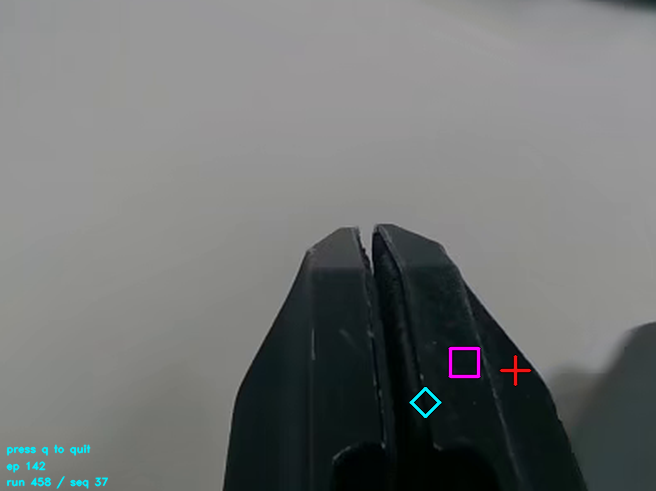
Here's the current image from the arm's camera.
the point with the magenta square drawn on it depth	67 mm
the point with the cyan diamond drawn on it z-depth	63 mm
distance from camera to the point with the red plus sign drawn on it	68 mm
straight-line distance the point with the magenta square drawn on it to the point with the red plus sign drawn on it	6 mm
